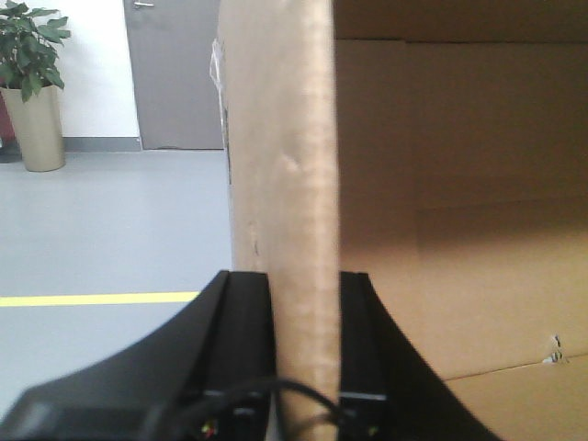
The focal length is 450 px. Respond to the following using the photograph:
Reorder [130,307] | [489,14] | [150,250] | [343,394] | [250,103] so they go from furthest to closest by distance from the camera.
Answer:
[150,250], [130,307], [489,14], [250,103], [343,394]

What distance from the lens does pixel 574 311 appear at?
37.4 centimetres

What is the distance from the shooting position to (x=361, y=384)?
7.3 centimetres

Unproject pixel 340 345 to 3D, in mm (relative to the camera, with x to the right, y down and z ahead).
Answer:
(10, 26, 81)

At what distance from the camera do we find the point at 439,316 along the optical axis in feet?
1.14

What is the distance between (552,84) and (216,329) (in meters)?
0.39

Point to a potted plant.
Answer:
(35, 83)

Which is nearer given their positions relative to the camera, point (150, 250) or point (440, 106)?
point (440, 106)

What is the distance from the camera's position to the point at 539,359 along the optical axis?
0.36 m

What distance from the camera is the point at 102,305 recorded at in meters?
1.78

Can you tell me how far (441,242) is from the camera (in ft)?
1.08

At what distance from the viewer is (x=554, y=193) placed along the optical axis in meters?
0.38

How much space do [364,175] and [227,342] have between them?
0.27 metres

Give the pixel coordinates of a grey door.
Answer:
(175, 73)

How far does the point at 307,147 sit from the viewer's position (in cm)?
8.9

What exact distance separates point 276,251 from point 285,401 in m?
0.03

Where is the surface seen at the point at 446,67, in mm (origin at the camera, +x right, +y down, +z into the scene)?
(124, -99, 344)

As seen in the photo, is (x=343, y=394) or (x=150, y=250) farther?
(x=150, y=250)
